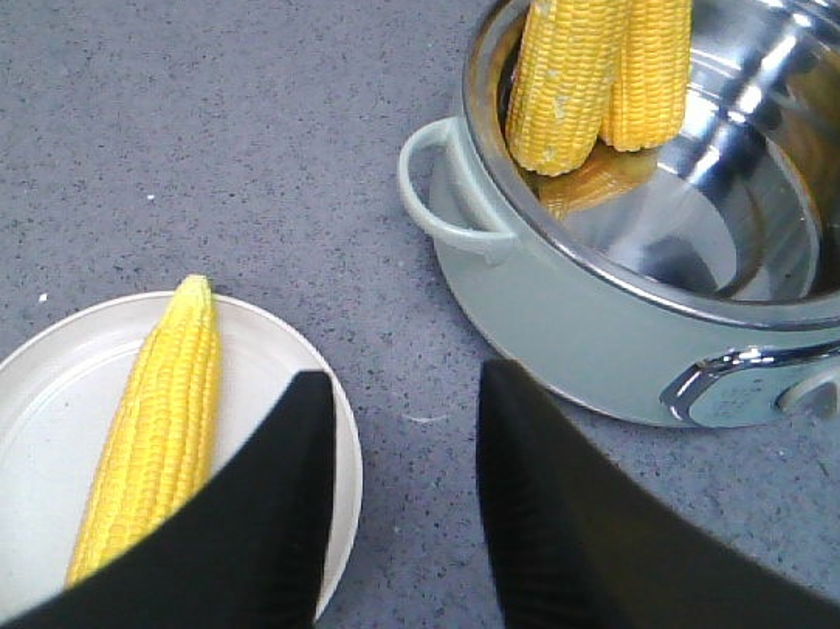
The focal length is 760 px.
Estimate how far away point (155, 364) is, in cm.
35.2
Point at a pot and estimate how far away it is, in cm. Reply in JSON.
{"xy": [709, 257], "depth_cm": 43.9}
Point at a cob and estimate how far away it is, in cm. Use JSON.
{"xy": [154, 462], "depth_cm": 32.6}
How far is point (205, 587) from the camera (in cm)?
6.4
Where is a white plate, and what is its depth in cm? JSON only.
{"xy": [16, 459], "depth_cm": 36.9}
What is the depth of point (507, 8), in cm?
39.0
